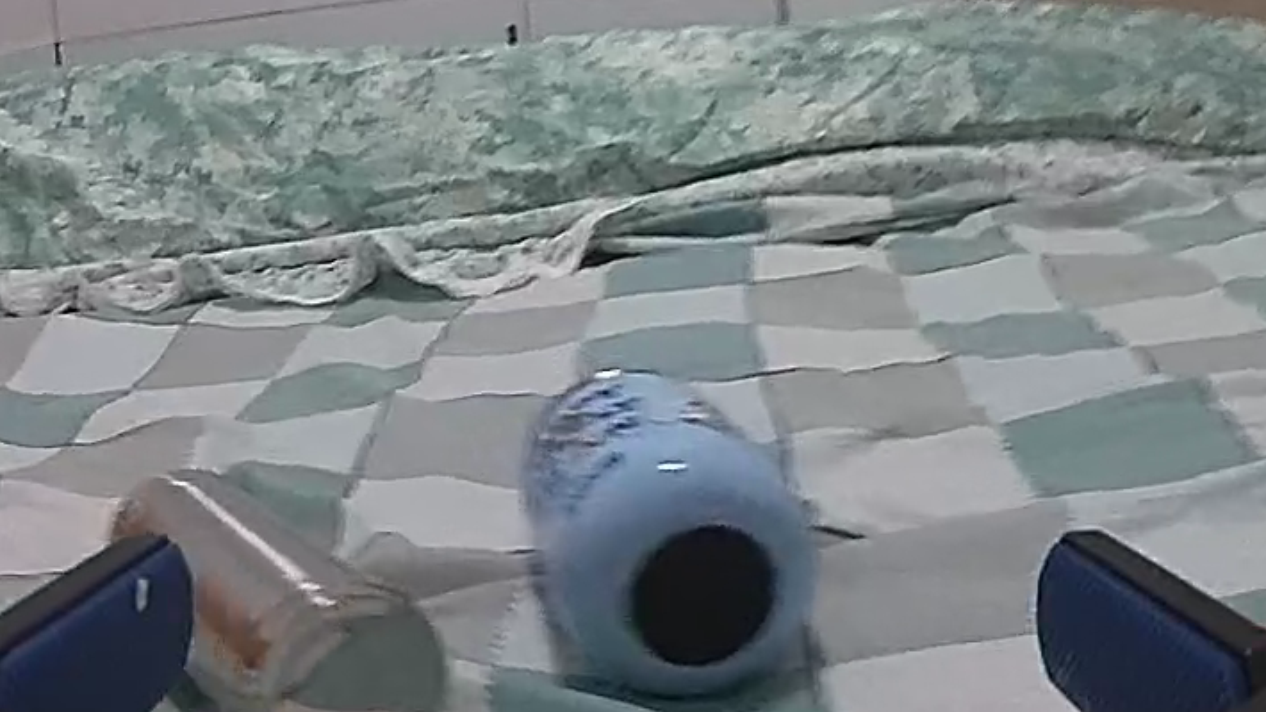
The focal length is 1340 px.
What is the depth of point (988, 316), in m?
0.78
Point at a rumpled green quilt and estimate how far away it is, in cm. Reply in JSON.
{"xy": [591, 141], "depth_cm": 110.5}
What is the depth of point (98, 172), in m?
1.16
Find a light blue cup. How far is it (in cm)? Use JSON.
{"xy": [671, 561], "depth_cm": 37.7}
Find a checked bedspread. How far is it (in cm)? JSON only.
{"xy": [1072, 311], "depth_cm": 76.4}
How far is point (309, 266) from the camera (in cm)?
101.6
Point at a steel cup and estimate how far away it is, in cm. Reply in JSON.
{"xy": [305, 641], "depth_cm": 33.8}
